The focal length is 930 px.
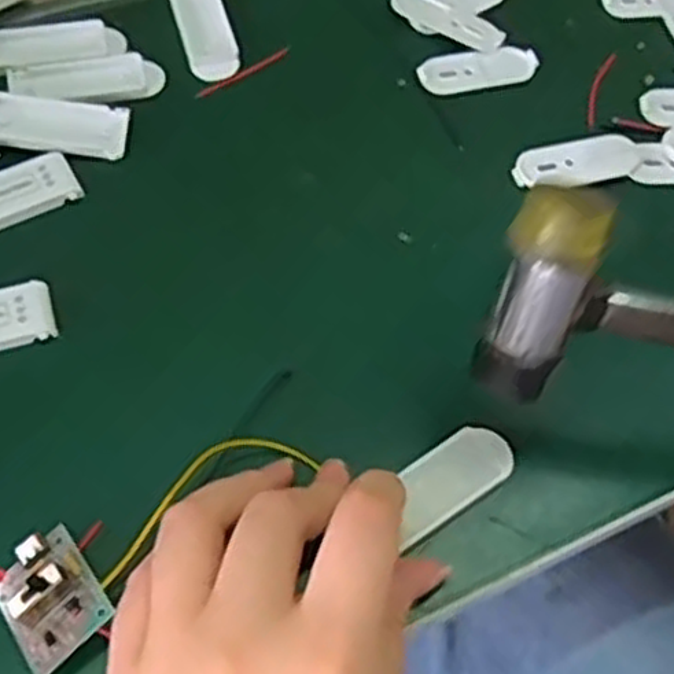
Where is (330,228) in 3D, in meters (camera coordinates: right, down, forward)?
(-0.002, -0.040, 0.338)

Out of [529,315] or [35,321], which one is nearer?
[529,315]

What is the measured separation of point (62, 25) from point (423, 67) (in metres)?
0.147

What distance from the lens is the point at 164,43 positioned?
1.219ft

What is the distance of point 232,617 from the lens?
227 millimetres

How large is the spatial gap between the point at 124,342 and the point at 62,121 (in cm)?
8.9

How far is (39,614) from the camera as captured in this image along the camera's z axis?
10.11 inches

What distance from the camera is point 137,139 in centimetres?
34.5

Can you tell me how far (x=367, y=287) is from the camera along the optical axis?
33.6 centimetres

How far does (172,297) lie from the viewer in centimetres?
33.2

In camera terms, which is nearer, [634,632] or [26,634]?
[26,634]

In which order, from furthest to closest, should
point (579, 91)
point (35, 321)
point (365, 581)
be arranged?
point (579, 91)
point (35, 321)
point (365, 581)

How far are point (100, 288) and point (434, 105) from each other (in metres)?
0.150

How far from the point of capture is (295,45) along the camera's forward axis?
376mm

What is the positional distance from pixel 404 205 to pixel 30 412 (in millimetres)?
149

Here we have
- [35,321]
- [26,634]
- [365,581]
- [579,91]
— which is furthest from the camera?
[579,91]

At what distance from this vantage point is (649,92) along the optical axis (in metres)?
0.373

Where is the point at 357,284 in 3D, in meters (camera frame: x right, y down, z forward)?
(0.008, -0.019, 0.336)

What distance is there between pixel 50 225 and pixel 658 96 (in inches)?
9.63

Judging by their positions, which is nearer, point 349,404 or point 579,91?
point 349,404

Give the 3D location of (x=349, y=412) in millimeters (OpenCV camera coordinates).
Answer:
(4, 27, 334)

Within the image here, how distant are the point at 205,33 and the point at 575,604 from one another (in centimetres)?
28.6

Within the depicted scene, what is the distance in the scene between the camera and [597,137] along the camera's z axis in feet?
1.169
